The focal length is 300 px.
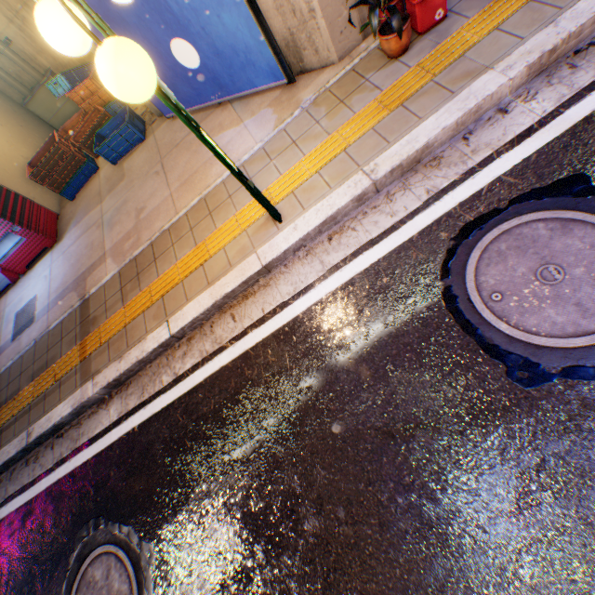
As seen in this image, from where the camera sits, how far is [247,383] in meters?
2.99

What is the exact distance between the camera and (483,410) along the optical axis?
6.68 ft

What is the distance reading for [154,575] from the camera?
2.75m

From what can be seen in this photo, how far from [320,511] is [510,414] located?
1.55 meters

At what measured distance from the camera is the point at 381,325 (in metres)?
2.56

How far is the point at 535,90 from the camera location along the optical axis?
8.59 ft

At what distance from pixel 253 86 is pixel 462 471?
4.92 m

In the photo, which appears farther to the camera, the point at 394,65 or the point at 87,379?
the point at 87,379

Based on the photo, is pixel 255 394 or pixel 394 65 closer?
pixel 255 394

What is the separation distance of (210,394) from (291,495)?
1279 millimetres

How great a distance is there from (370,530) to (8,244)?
7.33 meters

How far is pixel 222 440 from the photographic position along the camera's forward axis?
2.91 meters

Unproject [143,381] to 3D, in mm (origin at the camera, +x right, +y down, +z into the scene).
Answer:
(-1907, 1043, 3688)

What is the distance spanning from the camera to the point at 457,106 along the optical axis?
2.70 meters

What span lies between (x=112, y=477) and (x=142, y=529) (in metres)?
0.76

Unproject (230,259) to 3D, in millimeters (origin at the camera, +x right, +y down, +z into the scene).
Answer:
(-775, -433, 3420)

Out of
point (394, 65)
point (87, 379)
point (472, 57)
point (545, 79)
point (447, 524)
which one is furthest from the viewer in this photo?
point (87, 379)

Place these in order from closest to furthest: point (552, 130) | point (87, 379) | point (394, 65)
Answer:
point (552, 130), point (394, 65), point (87, 379)

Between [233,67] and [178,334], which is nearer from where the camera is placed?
[178,334]

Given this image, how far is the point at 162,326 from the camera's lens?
3.57 metres

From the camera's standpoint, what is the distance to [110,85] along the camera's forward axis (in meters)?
1.51

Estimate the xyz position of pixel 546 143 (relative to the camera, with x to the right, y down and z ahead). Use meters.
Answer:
(2.04, -1.26, 2.44)

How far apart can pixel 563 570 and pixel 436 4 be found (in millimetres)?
4648
